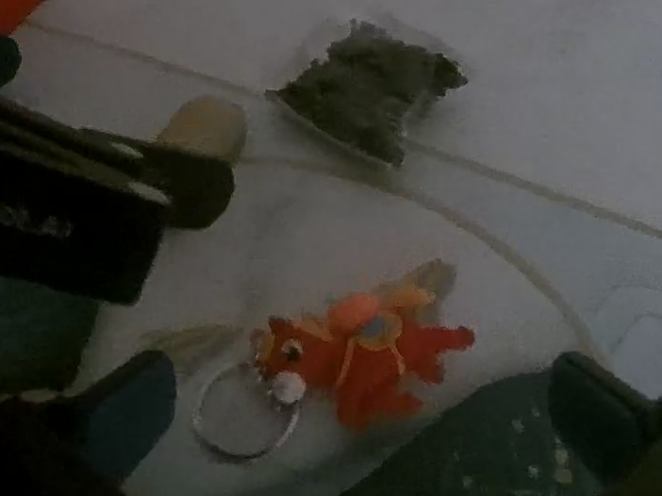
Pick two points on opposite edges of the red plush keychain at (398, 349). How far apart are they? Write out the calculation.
Real size ≈ 4.7 cm
Endpoints: (301, 379), (470, 328)
Size in the image = sqrt((470 - 301)^2 + (379 - 328)^2) = 177 px
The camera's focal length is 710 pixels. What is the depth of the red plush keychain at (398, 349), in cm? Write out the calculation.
Distance from the camera = focal length * real size / size in the image = 710 * 4.7 / 177 = 18.9 cm
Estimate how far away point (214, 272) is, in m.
0.21
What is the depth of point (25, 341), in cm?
19.5
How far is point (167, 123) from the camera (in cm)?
23.4
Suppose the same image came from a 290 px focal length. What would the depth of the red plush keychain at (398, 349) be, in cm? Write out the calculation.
Distance from the camera = focal length * real size / size in the image = 290 * 4.7 / 177 = 7.7 cm
